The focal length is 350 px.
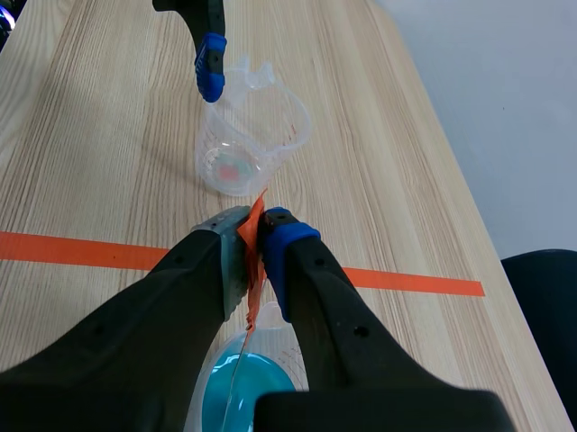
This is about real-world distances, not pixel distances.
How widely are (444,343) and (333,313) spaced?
1.164 feet

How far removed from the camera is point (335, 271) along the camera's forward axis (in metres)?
0.088

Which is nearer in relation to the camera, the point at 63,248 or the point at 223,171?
the point at 63,248

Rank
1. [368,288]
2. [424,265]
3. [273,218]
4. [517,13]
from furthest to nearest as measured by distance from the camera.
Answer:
[517,13]
[424,265]
[368,288]
[273,218]

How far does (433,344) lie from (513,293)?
0.189 meters

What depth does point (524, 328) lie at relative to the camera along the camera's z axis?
44.2 cm

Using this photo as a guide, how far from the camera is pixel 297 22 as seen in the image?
57.8 cm

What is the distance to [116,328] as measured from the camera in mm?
63

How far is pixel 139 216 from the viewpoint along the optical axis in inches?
11.34

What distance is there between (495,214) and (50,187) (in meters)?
1.025

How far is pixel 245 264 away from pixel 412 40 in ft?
2.774

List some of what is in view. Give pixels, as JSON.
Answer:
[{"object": "small clear cup", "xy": [244, 145]}]

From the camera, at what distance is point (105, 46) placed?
0.366 m

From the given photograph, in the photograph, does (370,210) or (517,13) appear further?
(517,13)

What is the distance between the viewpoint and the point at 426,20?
76.4 cm

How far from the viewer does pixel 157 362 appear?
71mm

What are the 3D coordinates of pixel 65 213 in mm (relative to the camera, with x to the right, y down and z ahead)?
(-172, 0, 263)

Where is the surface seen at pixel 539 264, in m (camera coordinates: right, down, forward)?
(0.361, 0.074, 0.511)
